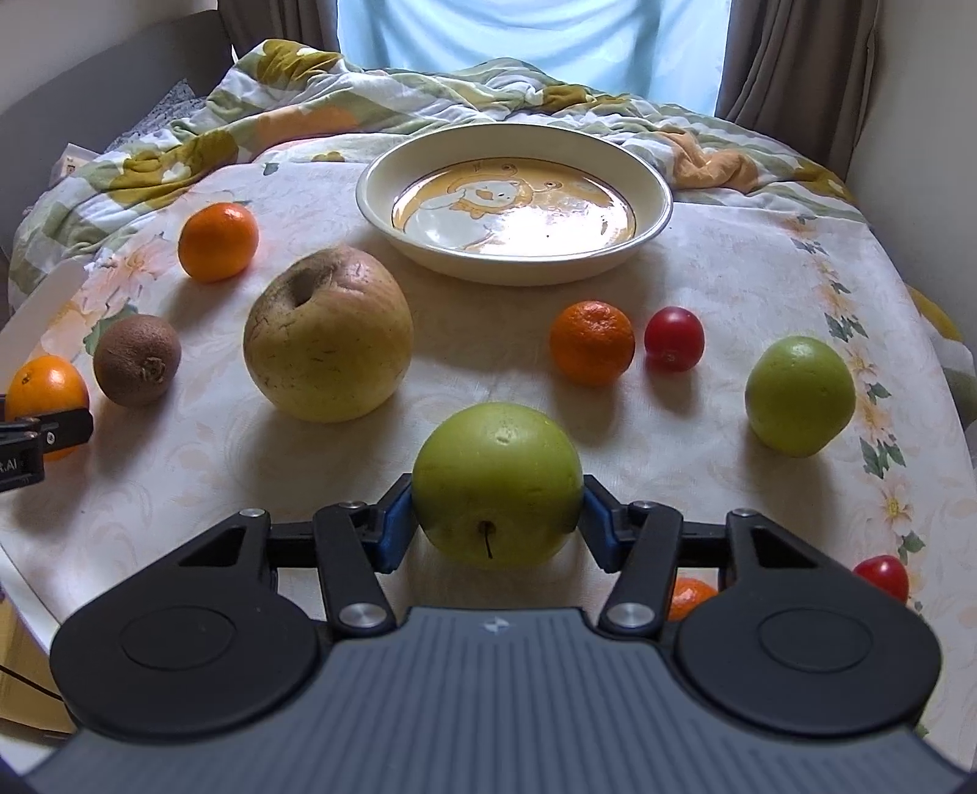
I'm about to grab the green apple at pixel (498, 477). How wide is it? Around 4.6 cm across.
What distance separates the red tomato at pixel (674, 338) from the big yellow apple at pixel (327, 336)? About 14.7 cm.
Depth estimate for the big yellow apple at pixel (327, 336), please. I'd say 14.8 cm.
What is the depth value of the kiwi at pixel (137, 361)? Maybe 17.0 cm.
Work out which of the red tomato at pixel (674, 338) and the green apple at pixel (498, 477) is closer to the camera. That would be the green apple.
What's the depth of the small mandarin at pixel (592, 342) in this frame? Roughly 18.4 cm from the viewpoint.
